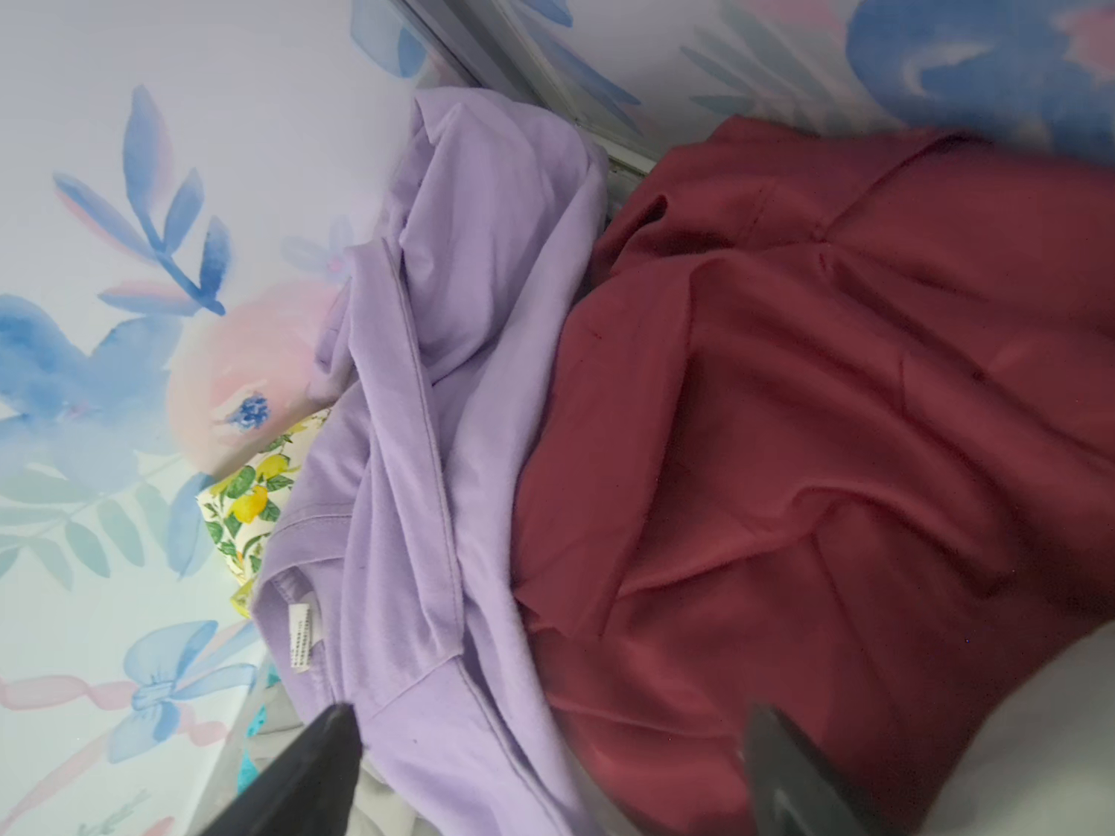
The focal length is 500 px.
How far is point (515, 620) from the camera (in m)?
0.170
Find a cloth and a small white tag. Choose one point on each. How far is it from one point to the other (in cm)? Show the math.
Cloth: at (388, 544), depth ≈ 20.6 cm
Small white tag: at (299, 609), depth ≈ 21.0 cm
Difference in the image plane ≈ 4.7 cm
Depth difference = 21.0 − 20.6 = 0.4 cm
Distance = √(difference in the image plane² + depth difference²) = √(4.7² + 0.4²) = 4.7 cm
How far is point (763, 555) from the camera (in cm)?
15.2
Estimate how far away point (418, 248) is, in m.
0.228
